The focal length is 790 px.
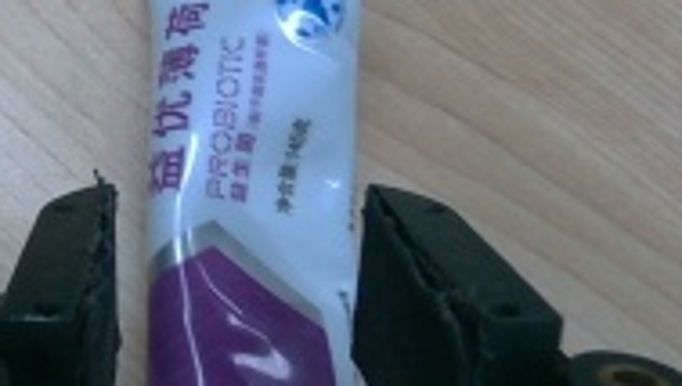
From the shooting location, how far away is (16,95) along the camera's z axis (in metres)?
0.141

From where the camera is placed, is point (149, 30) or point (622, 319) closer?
point (149, 30)

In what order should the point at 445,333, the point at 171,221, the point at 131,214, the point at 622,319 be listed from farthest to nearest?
the point at 622,319, the point at 131,214, the point at 171,221, the point at 445,333

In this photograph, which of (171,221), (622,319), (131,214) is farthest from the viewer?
(622,319)

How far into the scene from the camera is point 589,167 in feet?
0.563

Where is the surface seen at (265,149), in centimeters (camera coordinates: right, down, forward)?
(-1.3, -0.7, 13.1)

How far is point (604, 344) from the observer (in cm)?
16.1

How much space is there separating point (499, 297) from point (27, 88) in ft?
0.338

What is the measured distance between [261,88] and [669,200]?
91mm

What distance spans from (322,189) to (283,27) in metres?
0.028

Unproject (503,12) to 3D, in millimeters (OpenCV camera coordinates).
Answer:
(33, -38, 177)

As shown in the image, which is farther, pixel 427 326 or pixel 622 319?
pixel 622 319

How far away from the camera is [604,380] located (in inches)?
2.87

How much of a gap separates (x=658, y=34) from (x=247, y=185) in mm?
105

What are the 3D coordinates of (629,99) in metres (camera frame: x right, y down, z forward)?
(0.058, -0.020, 0.179)

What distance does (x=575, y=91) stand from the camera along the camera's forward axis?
0.578 feet

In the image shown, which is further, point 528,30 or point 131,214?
point 528,30

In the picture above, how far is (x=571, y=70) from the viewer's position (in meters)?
0.177

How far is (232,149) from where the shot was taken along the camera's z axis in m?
0.127

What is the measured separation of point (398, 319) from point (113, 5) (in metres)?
0.097

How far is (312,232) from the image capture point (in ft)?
0.444

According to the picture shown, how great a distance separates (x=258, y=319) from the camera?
0.401 feet

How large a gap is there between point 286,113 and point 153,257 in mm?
33
